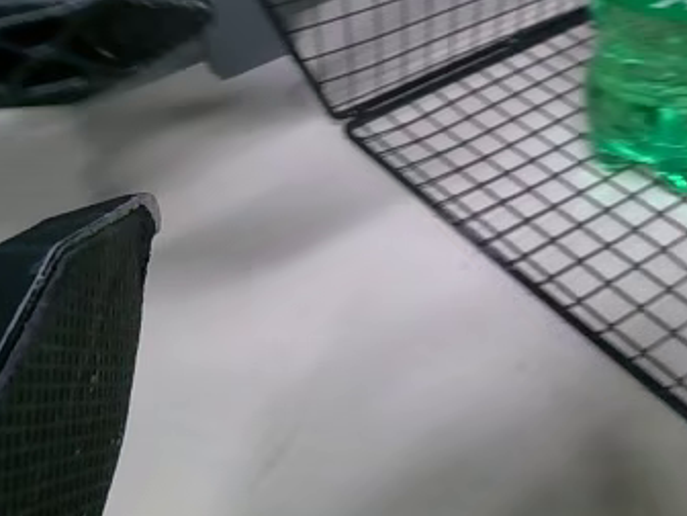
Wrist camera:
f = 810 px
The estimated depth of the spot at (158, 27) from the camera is 5.5 in.
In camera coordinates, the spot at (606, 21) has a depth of 9.5 in.
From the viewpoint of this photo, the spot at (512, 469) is 7.9 in away.
